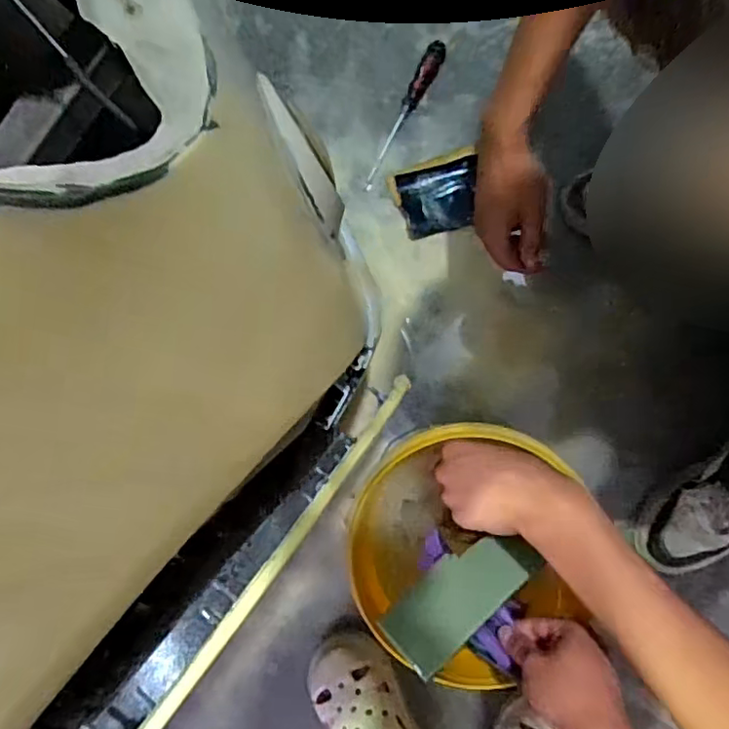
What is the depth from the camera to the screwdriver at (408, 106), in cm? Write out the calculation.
Edges: (442, 41), (364, 188)
Real size across the line of sight ≈ 24.6 cm
Apparent size = √((442 − 364)² + (188 − 41)²) = 166 px
Focal length ≈ 600 px
Depth = focal length × real size ÷ apparent size = 600 × 24.6 ÷ 166 = 88.9 cm
